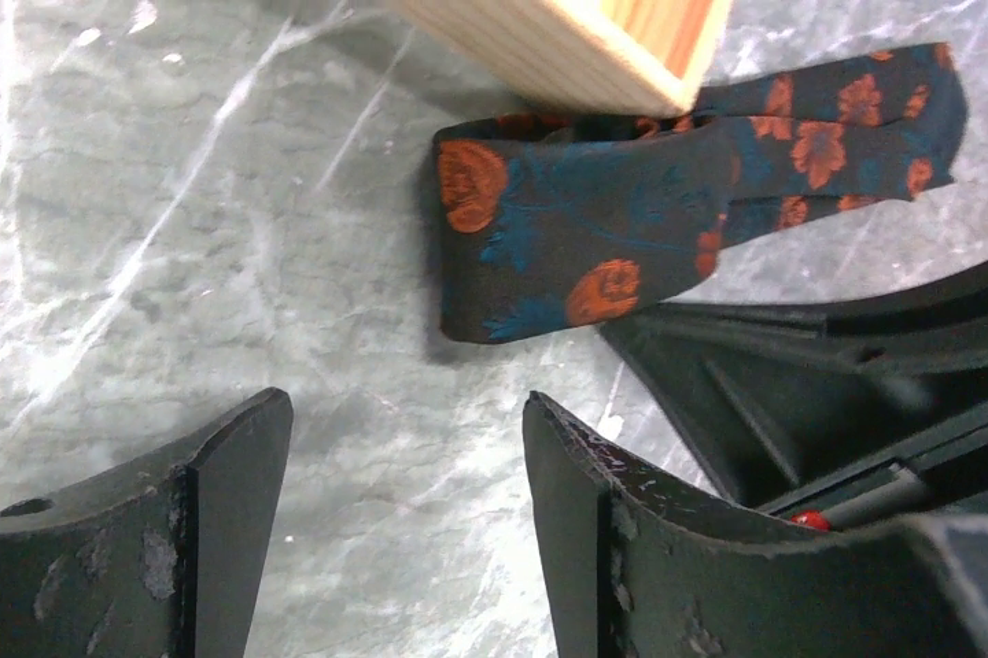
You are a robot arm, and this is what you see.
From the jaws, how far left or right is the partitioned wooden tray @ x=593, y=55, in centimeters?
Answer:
right 4.7
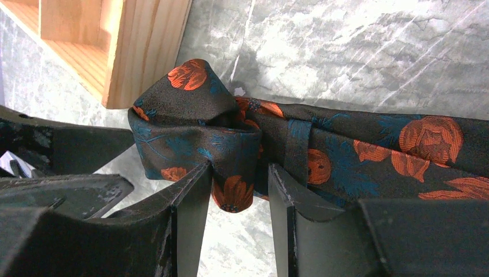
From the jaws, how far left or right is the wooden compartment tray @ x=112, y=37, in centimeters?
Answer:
left 7.8
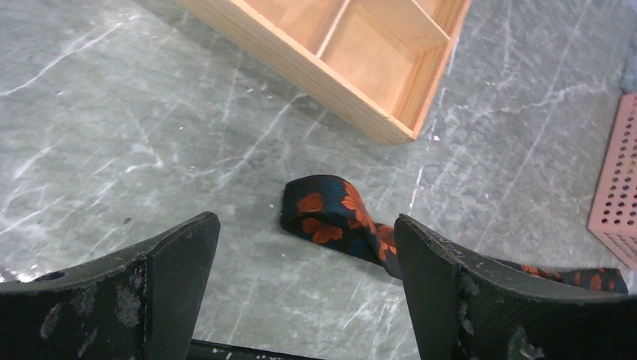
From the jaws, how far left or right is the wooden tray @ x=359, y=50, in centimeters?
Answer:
right 4.5
